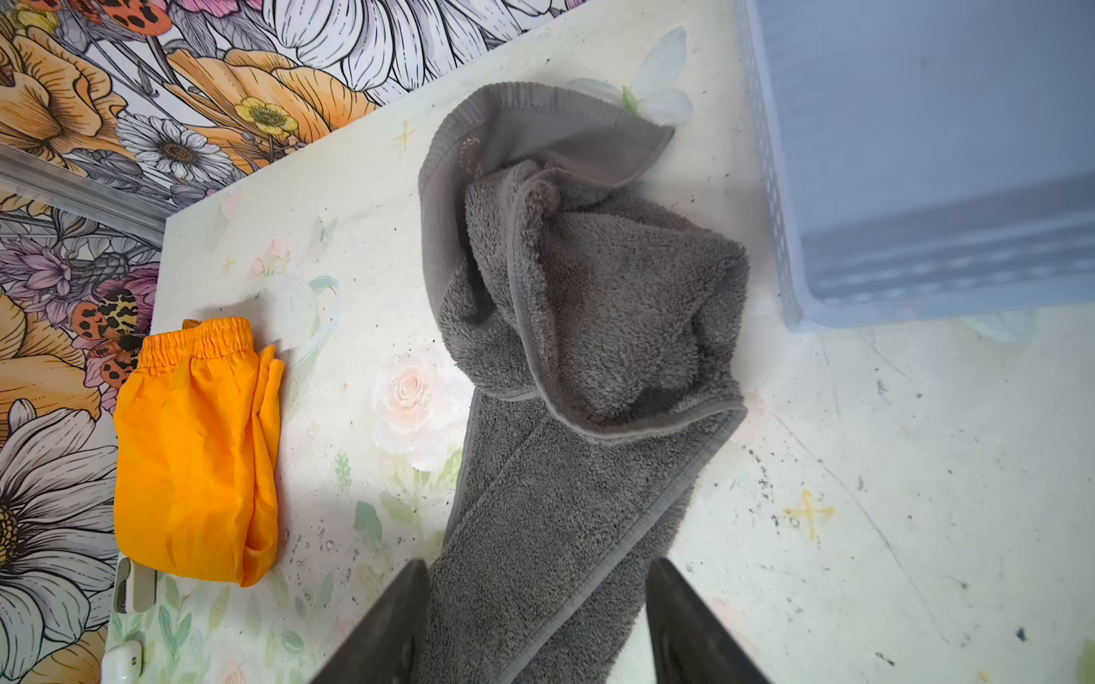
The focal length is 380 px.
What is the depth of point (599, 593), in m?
0.269
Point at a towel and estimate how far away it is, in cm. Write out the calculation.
Pixel: (587, 297)
Edges: (474, 383), (737, 384)
Size in the image = √((737 - 474)² + (384 - 383)²) = 263 px
Real size ≈ 16.2 cm
Distance from the camera = focal length · real size / size in the image = 380 · 16.2 / 263 = 23.4 cm
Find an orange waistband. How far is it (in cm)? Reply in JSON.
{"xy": [222, 336], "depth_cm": 44.1}
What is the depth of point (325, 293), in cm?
44.8
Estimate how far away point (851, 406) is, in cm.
23.1
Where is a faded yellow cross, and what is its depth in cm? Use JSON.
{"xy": [807, 509], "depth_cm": 23.3}
